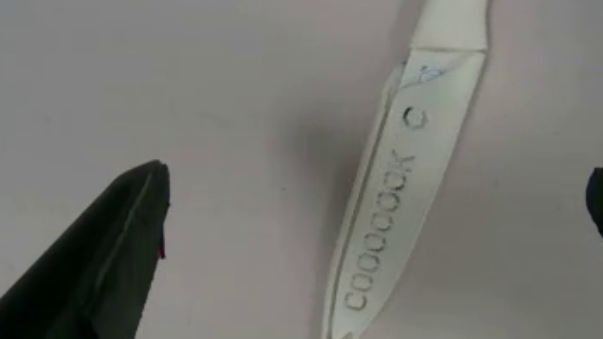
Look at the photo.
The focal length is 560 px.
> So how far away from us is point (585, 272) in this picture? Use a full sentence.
Measured from the camera, point (585, 272) is 0.181 meters away.
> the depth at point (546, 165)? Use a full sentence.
Point (546, 165) sits 0.181 meters from the camera.
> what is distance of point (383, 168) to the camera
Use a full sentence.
Along the camera's viewing axis, point (383, 168) is 0.187 meters out.
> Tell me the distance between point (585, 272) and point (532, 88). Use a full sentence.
Point (585, 272) and point (532, 88) sit about 0.065 meters from each other.
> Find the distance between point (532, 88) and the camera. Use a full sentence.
Point (532, 88) appears at a camera distance of 0.180 meters.
